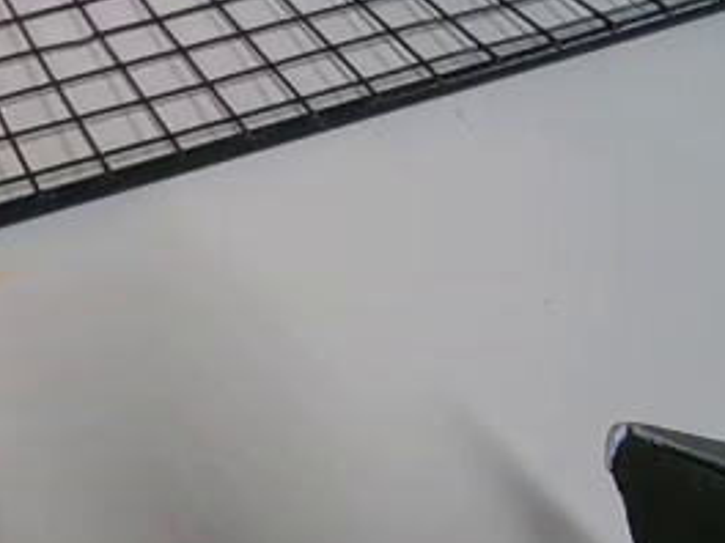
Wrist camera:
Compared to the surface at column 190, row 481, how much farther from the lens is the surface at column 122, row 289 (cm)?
2.5

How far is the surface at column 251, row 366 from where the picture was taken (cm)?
16.0

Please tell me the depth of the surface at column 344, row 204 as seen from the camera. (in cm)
18.9

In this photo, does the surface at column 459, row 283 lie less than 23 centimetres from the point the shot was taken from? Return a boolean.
true

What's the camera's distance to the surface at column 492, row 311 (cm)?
17.4

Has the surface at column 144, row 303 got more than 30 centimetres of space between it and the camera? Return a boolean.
false

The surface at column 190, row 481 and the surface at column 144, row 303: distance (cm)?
3.5

